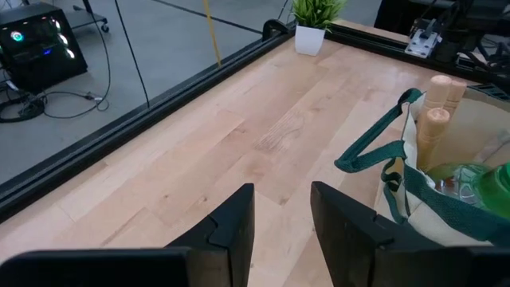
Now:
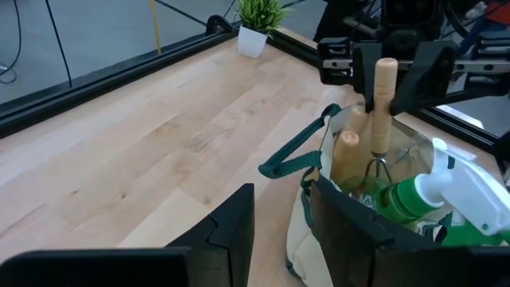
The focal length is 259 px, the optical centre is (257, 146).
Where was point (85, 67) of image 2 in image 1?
[159, 88]
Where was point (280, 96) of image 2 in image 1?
[345, 90]
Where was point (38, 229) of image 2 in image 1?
[142, 229]
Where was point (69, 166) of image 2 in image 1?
[159, 174]
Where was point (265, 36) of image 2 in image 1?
[323, 31]
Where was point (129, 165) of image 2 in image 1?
[208, 170]
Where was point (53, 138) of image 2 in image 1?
[145, 151]
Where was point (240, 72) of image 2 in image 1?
[300, 72]
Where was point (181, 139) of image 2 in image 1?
[251, 142]
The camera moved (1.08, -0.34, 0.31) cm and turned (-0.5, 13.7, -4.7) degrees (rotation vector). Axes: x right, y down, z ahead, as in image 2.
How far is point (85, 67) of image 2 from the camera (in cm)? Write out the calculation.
Same point in image 1: (159, 88)
Lens distortion: small
Corrected for the turn = (159, 88) rotated by (0.5, -13.7, 4.7) degrees = (85, 66)
Disparity in y = 66 - 67 = -1 px, too small to triangulate
Depth by eye ≈ 186.8 cm
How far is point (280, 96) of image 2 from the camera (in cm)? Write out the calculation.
Same point in image 1: (345, 90)
Lens distortion: small
Corrected for the turn = (345, 90) rotated by (0.5, -13.7, 4.7) degrees = (284, 95)
Disparity in x = 284 - 280 = 4 px, too small to triangulate
Depth by eye ≈ 55.4 cm
